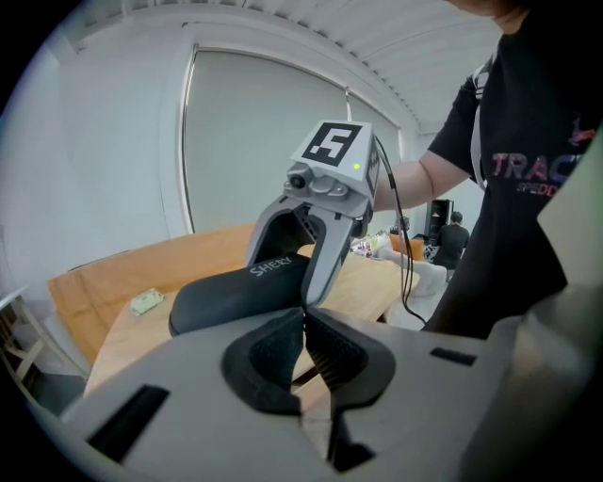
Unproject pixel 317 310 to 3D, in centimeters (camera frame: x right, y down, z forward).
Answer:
(1.2, 5.6, 10.5)

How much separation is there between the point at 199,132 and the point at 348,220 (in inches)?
45.22

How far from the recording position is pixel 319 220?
140 millimetres

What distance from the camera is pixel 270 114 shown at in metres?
0.910

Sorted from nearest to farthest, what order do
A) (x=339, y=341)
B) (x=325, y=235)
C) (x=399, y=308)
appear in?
(x=339, y=341) < (x=325, y=235) < (x=399, y=308)

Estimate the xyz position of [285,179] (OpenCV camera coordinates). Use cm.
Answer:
(-12.7, -50.0, 111.8)

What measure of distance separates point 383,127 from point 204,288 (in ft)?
9.576

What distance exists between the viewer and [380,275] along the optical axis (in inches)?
24.40

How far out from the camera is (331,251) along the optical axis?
0.123 meters

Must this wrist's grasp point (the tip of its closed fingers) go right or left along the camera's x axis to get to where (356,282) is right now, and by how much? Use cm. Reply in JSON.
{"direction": "right", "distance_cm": 23.7}

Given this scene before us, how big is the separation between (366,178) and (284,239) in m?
0.121

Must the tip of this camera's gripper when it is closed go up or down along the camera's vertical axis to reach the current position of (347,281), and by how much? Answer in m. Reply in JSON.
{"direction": "down", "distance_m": 0.138}

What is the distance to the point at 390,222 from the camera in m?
2.365

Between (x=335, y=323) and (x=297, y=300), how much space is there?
4.0 centimetres

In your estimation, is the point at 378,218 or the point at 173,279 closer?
the point at 173,279

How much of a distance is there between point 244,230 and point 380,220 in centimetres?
208.6

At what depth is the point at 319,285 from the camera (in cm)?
11.4

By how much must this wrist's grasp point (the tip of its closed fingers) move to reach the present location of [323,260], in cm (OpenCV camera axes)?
(1.2, -3.5, 1.3)

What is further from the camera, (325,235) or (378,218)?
(378,218)

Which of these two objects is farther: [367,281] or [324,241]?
[367,281]

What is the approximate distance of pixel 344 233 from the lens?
0.125 metres

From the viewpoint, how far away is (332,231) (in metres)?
0.131

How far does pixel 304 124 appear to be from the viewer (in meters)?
1.090

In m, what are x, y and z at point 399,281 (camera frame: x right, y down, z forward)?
(0.441, 0.190, 0.548)

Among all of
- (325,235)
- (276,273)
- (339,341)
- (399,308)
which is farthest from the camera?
(399,308)

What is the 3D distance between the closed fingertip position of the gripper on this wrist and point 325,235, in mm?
63

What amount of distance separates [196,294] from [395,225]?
10.057ft
